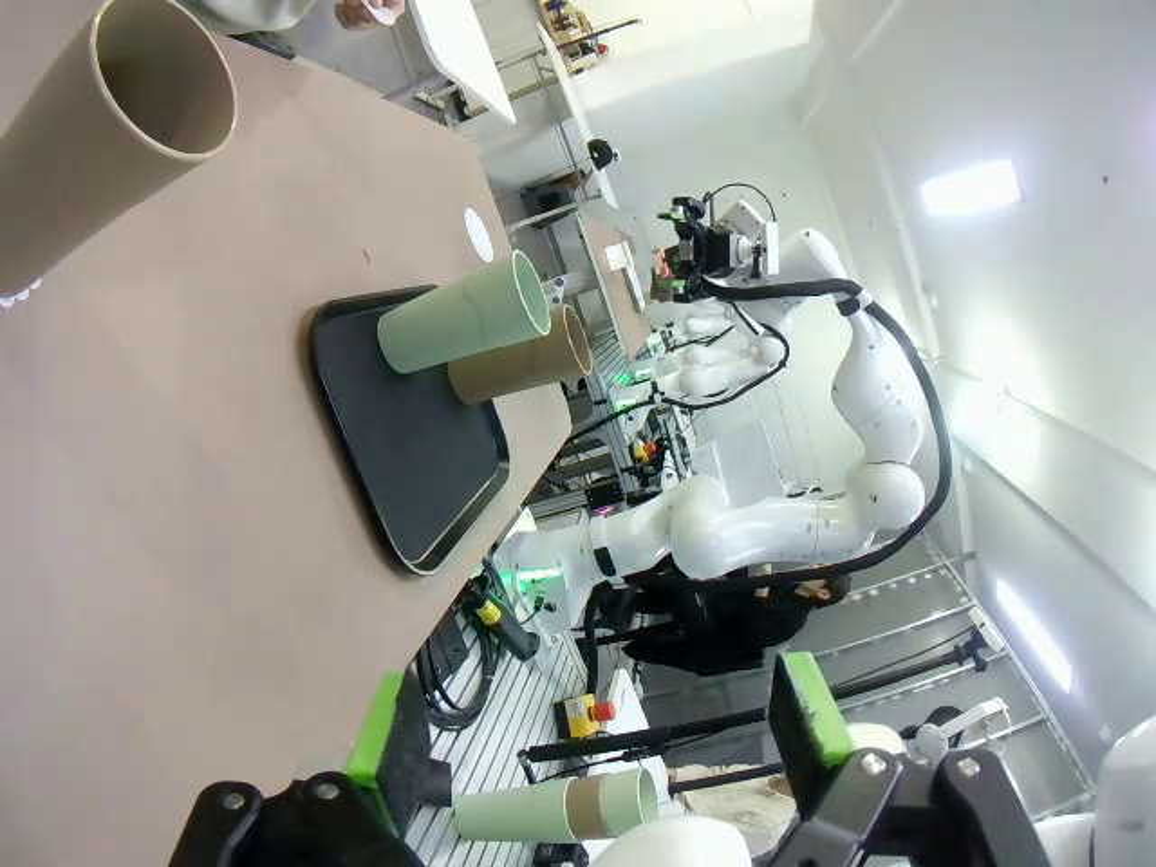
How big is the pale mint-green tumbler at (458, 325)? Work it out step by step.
Actual span ≈ 17.3 cm
Endpoints: (385, 359), (541, 288)
Span in the image = √((541 − 385)² + (359 − 288)²) = 171 px
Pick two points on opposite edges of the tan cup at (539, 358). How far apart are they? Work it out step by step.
Actual span ≈ 16.9 cm
Endpoints: (459, 399), (585, 335)
Span in the image = √((585 − 459)² + (399 − 335)²) = 141 px
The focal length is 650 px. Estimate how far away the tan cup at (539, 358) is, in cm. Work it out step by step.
Distance = focal length × actual span ÷ span in the image = 650 × 16.9 ÷ 141 = 77.9 cm
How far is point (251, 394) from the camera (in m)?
0.435
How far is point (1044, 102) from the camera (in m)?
1.662
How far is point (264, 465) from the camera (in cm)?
43.0
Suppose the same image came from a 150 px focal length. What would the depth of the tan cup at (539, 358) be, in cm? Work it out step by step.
Distance = focal length × actual span ÷ span in the image = 150 × 16.9 ÷ 141 = 18.0 cm
